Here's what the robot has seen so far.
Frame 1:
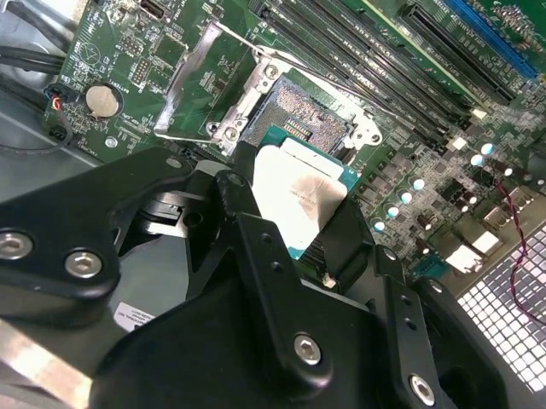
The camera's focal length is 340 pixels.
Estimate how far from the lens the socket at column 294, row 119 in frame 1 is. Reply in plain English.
About 0.223 m.
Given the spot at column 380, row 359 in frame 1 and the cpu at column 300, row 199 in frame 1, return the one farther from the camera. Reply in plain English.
The cpu at column 300, row 199 in frame 1, I'd say.
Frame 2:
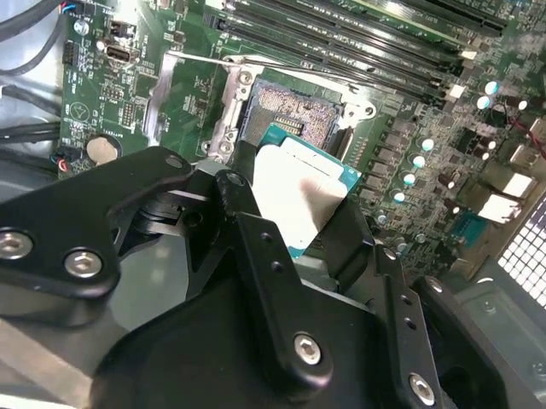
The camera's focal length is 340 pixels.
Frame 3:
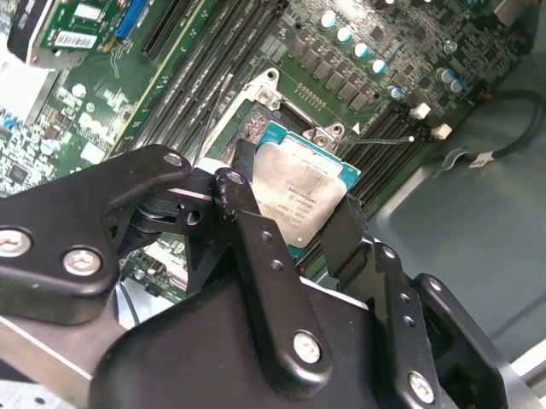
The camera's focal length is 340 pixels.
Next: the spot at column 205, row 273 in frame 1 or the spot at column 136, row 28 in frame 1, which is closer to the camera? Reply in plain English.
The spot at column 205, row 273 in frame 1 is in front.
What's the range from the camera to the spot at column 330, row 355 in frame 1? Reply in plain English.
It's 0.066 m away.
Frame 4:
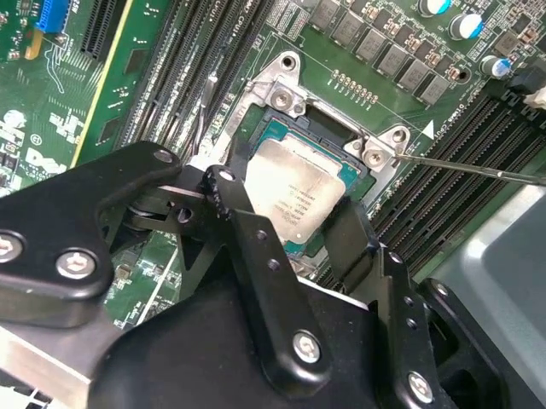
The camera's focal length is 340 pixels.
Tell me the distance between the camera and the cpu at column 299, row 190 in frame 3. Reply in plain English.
Around 0.148 m.
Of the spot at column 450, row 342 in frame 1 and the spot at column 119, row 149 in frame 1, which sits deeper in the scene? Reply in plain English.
It would be the spot at column 119, row 149 in frame 1.
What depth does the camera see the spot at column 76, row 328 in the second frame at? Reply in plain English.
0.061 m from the camera.
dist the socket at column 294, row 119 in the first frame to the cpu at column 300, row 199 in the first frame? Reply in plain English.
Approximately 0.089 m.
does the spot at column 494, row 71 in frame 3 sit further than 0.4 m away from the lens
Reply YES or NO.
NO.
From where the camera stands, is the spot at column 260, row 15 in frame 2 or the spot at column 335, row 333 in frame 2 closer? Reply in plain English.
The nearer one is the spot at column 335, row 333 in frame 2.
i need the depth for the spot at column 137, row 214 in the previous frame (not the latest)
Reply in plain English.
0.100 m, roughly.
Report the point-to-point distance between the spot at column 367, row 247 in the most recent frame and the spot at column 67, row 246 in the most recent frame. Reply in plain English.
approx 0.097 m
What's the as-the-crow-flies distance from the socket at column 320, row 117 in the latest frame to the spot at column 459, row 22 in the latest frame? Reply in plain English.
My estimate is 0.060 m.
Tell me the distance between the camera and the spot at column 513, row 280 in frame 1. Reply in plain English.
0.213 m from the camera.
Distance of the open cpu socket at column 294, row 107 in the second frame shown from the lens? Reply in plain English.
0.219 m.
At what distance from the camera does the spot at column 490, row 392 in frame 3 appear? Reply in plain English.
That's 0.086 m.
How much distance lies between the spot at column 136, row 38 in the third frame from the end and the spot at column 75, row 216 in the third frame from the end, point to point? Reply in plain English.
approx 0.170 m
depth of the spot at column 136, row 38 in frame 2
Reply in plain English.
It's about 0.201 m away.
